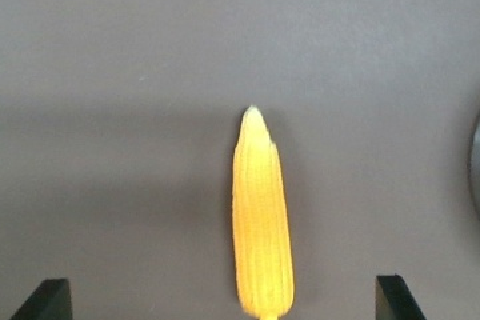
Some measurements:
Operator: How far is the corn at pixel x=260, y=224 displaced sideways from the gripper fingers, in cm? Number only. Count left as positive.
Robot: -1.4
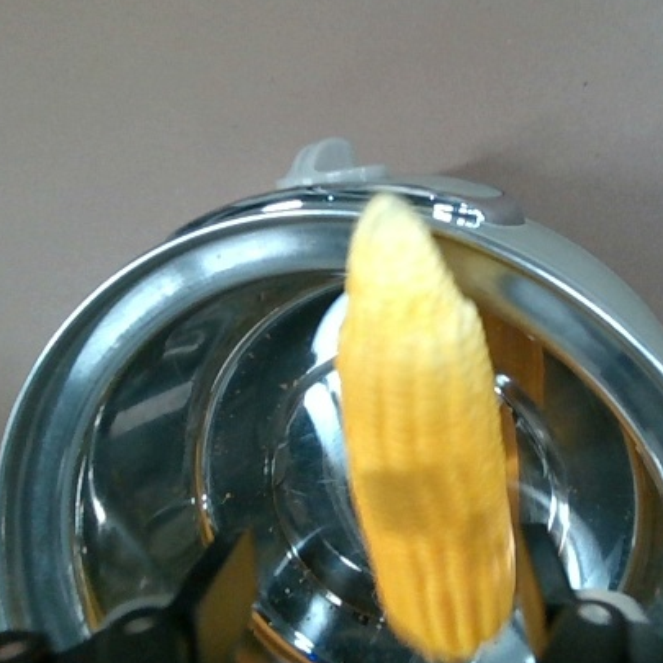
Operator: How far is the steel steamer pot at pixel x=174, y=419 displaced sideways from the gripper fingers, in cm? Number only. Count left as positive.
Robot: 7.6
